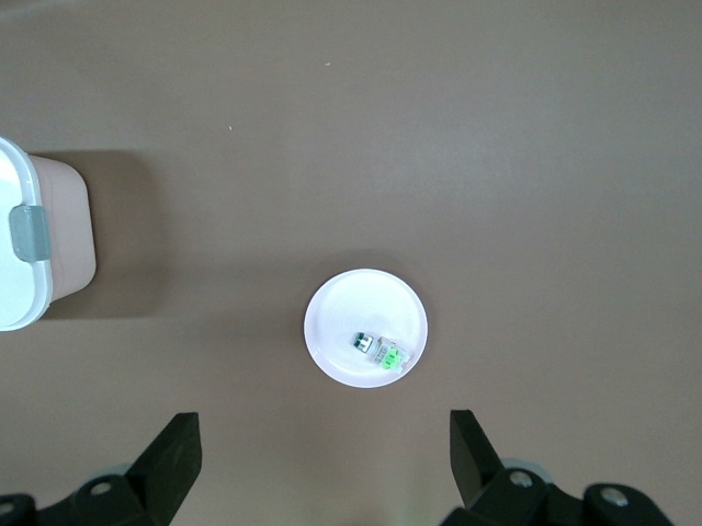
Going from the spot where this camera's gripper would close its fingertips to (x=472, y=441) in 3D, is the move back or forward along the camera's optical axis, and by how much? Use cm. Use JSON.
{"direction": "back", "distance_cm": 3.9}

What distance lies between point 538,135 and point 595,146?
0.083 meters

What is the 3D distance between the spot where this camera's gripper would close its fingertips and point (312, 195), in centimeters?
49.3

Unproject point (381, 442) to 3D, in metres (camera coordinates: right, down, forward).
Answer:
(0.045, 0.287, 0.684)

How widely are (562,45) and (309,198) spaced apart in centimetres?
41.1

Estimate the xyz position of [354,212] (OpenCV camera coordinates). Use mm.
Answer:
(2, -78, 628)

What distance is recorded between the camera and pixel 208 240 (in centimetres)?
64.4

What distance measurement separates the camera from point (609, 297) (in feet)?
2.073

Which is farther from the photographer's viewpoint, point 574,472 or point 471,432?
point 574,472

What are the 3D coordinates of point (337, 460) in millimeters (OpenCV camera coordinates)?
(-27, 321, 692)

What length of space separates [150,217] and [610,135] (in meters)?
0.683

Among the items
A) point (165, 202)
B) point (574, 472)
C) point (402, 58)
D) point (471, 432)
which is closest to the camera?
point (471, 432)

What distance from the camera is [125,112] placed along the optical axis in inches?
24.35

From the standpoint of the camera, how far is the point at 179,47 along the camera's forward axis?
60.1cm

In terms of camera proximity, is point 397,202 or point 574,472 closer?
point 397,202

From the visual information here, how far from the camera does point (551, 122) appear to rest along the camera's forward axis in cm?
59.7

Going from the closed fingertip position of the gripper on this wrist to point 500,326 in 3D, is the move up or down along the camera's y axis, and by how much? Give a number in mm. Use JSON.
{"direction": "down", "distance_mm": 34}

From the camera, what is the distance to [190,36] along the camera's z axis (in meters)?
0.599

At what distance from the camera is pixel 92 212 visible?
64.3cm

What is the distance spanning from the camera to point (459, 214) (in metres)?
0.623

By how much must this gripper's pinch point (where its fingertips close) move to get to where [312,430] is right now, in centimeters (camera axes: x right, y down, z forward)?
(-5.6, 20.8, 52.2)

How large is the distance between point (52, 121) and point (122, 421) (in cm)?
48.4

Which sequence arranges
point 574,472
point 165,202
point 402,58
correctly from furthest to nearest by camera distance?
point 574,472 > point 165,202 > point 402,58

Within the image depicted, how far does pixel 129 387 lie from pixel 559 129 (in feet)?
2.530

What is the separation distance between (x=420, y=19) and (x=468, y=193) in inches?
9.86

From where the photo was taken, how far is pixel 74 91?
616mm

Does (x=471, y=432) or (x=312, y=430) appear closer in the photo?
(x=471, y=432)
